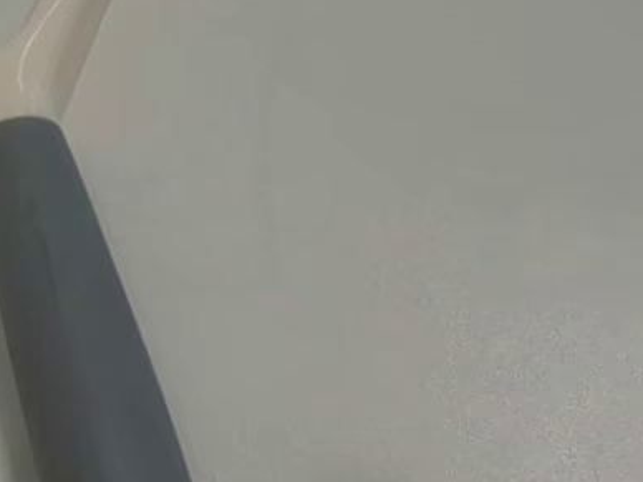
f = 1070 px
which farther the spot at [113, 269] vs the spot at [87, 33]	the spot at [87, 33]
